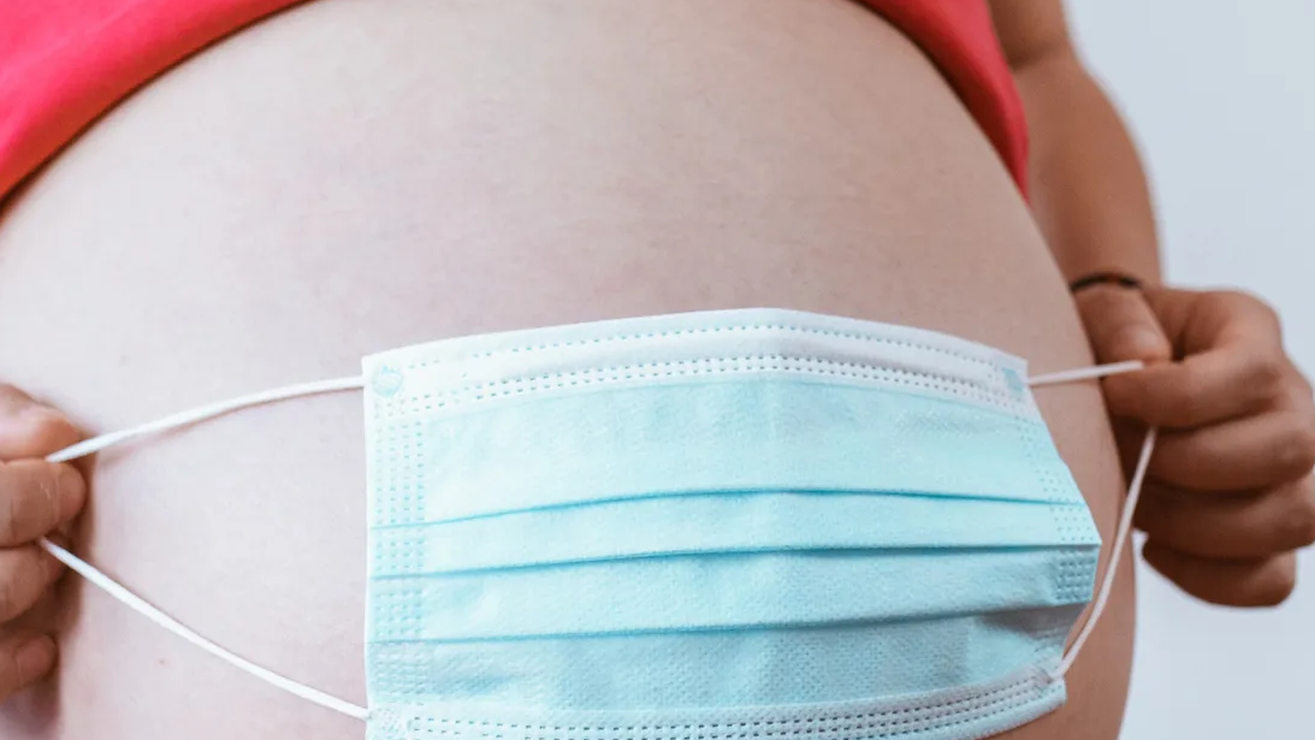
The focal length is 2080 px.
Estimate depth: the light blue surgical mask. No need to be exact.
18in.
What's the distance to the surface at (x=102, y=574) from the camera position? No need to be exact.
19in.
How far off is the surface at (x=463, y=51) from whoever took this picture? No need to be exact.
20in.
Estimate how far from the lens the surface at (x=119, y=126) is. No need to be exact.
21in.
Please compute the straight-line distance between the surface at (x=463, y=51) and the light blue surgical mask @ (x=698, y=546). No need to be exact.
6in.
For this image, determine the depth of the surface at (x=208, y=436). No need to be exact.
19in.
